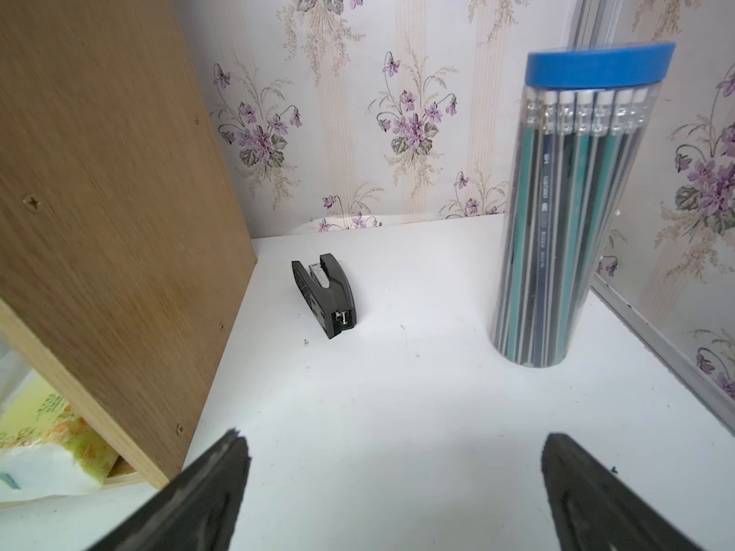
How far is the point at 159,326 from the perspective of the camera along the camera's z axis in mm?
212

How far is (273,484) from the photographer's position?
201 millimetres

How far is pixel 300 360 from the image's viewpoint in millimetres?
278

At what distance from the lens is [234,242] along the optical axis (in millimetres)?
359

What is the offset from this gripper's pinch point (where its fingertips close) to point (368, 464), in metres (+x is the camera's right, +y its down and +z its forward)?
(-0.006, 0.065, 0.108)

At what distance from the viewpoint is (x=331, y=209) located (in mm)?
496

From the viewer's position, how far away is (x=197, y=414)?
0.24 meters

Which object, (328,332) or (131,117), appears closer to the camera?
(131,117)

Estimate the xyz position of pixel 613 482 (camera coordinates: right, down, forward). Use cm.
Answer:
(5.7, 4.5, 6.9)

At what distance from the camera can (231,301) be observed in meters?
0.33

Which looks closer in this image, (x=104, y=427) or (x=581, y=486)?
(x=581, y=486)

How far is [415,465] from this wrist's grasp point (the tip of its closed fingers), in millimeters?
126

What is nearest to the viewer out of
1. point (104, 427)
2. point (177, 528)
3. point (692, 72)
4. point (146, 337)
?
point (177, 528)

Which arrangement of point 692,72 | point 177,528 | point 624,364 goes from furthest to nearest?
point 692,72
point 624,364
point 177,528

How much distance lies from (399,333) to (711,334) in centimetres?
29.5

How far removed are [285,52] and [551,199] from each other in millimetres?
370

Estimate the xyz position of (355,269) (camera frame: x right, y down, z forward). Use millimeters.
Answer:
(-14, -7, 387)

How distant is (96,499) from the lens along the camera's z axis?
0.687 ft

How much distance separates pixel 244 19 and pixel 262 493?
45.2 cm

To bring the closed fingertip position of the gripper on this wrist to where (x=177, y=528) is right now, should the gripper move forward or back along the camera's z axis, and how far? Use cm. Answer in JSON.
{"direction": "back", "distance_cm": 2.3}

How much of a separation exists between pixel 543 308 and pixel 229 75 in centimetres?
43.7

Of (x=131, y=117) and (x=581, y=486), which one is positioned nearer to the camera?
(x=581, y=486)

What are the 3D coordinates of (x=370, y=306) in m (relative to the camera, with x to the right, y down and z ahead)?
(0.005, 0.030, 0.327)

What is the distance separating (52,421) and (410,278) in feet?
0.96

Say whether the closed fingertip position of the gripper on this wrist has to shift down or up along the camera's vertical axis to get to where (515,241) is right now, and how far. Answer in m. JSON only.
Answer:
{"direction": "up", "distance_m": 0.073}

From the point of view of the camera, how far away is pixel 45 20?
15.6 centimetres

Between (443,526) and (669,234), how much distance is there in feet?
1.15
